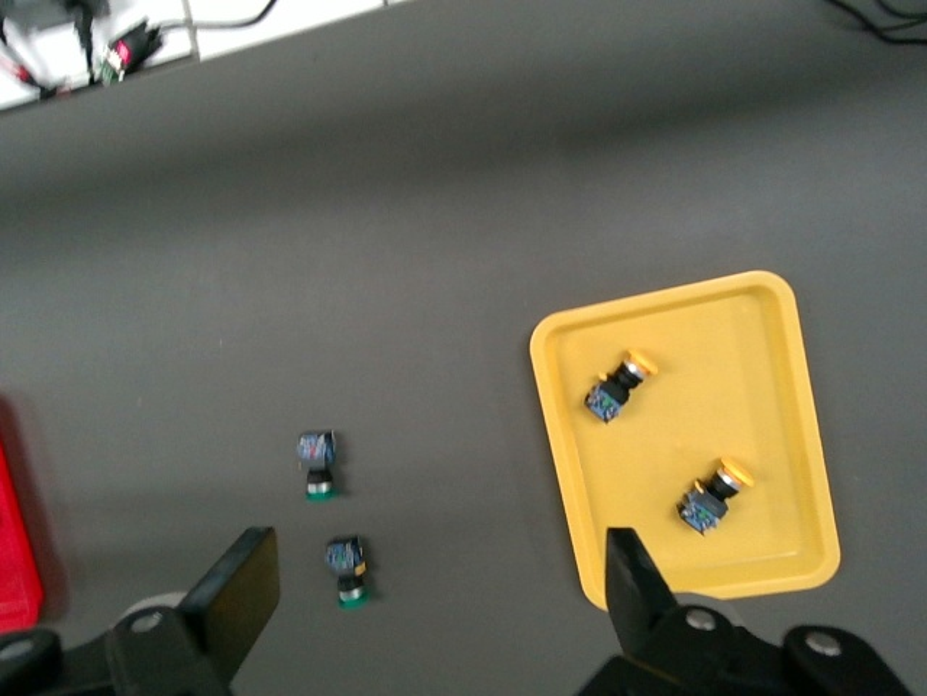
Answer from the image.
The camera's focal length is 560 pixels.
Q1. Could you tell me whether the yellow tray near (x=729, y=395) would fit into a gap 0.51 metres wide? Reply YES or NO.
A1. YES

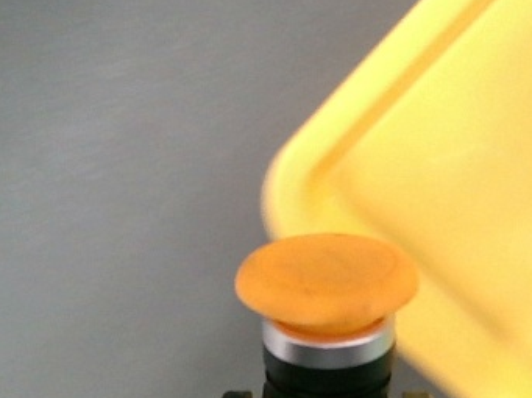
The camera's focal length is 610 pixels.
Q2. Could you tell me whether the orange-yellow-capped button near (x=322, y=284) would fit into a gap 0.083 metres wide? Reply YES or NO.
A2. YES

